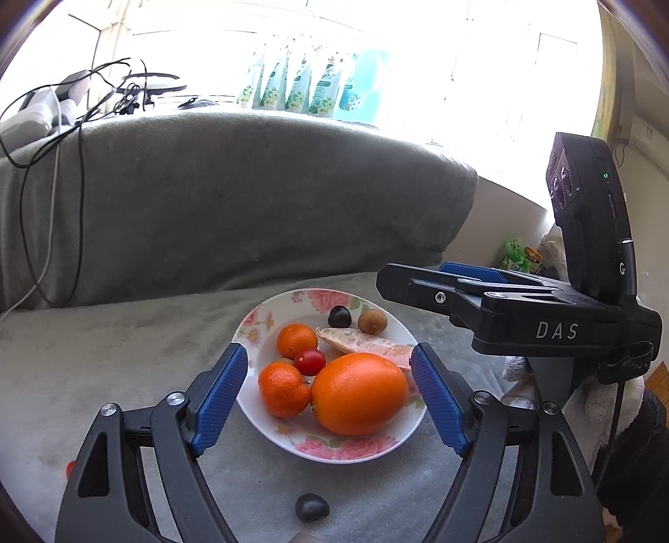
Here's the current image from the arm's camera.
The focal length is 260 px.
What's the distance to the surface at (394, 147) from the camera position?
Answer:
29.1 cm
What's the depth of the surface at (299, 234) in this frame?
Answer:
31.2 cm
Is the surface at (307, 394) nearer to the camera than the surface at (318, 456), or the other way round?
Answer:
the surface at (318, 456)
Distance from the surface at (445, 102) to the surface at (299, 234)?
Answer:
141.1 cm
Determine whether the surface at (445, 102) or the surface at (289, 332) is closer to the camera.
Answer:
the surface at (289, 332)
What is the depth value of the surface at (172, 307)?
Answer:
24.2 cm
